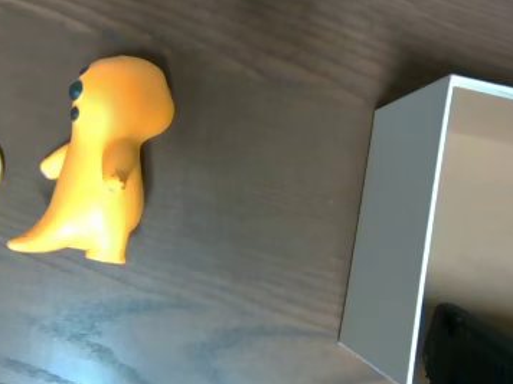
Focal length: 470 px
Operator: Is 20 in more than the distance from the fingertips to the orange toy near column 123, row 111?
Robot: Yes.
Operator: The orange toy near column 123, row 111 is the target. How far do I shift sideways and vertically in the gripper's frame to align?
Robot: 1.9 in left and 1.2 in down.
